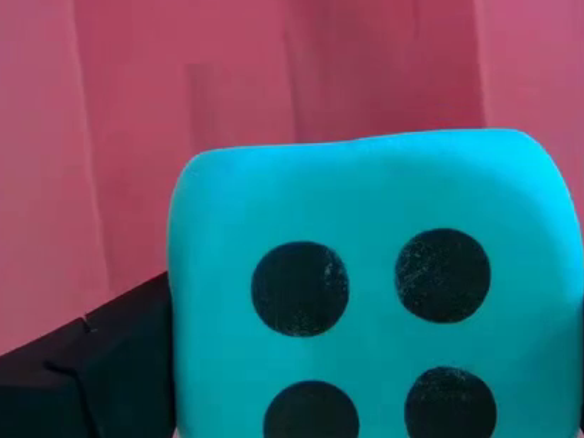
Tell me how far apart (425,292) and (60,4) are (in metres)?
0.197

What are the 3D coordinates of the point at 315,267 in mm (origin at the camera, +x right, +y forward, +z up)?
(4, 79, -8)

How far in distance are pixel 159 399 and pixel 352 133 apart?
0.439 ft

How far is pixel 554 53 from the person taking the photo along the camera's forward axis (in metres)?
0.178

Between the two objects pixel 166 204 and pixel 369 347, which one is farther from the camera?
pixel 166 204

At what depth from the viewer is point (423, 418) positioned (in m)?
0.080

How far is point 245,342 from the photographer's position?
0.262 feet

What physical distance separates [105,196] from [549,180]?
17.7 centimetres

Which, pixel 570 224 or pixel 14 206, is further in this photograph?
pixel 14 206

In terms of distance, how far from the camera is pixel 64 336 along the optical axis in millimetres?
72

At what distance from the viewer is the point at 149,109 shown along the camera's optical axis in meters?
0.198

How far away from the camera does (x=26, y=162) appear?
0.205 m

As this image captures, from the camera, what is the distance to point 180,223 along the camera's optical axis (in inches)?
3.19

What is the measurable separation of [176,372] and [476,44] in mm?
167

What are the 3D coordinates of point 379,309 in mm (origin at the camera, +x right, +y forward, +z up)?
(15, 79, -16)

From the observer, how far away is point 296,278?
3.10 inches

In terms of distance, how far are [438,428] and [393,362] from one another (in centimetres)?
1.4

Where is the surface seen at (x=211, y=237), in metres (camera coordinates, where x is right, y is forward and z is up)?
(-0.013, 0.079, -0.003)

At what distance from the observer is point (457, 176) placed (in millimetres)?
77

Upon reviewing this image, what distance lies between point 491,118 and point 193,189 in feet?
0.482

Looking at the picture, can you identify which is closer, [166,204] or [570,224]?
[570,224]
